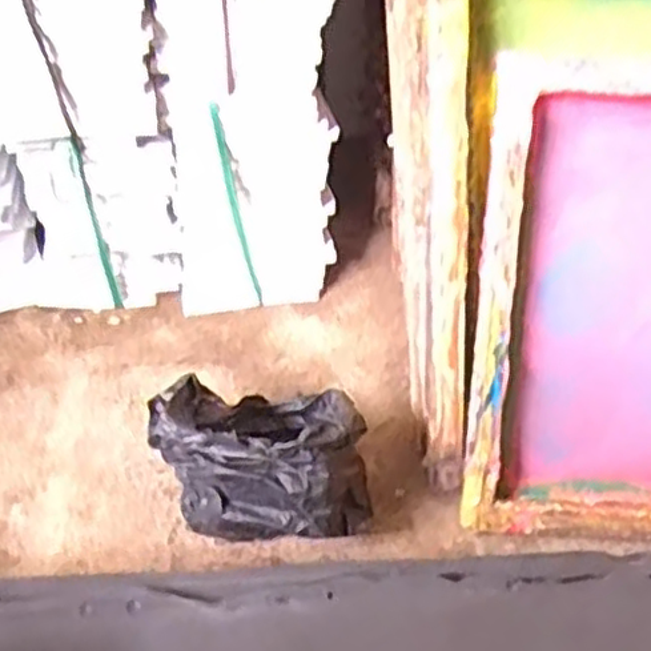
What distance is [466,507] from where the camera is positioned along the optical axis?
75.1 cm

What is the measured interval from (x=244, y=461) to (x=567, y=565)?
26.3cm

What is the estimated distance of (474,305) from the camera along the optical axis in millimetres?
728

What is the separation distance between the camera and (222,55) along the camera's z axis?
79.3cm

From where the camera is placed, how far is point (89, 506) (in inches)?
30.83

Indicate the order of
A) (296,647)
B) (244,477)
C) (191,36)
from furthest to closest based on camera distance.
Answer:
1. (191,36)
2. (244,477)
3. (296,647)

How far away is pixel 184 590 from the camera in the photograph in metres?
0.656

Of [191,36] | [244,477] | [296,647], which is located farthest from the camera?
[191,36]

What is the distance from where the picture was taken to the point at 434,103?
2.267 ft

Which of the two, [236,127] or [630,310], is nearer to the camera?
[630,310]

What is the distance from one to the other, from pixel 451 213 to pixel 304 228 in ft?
0.866

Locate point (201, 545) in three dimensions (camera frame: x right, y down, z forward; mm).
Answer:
(-109, 195, 753)

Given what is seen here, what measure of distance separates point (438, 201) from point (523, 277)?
0.308ft

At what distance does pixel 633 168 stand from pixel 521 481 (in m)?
0.278

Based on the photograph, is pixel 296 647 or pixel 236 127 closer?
pixel 296 647

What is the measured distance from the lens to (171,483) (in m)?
0.798

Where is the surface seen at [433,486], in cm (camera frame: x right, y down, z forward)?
(9.9, 14.9, 78.4)

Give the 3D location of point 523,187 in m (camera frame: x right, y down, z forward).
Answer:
(0.158, -0.108, 0.700)

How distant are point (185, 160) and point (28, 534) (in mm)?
384

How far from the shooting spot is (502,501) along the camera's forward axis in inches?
29.52

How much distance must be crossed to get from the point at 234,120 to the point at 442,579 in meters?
0.467

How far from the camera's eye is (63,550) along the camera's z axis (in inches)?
29.79
